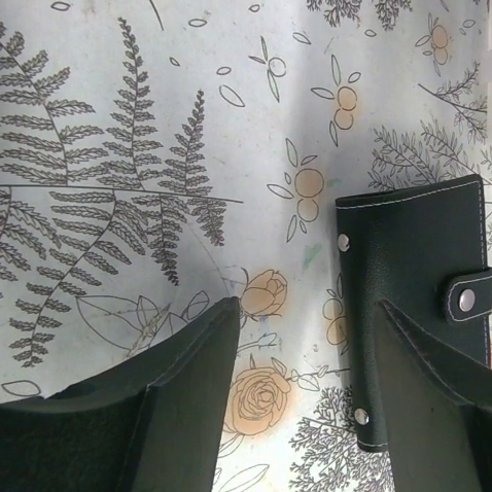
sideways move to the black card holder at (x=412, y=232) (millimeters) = right 42
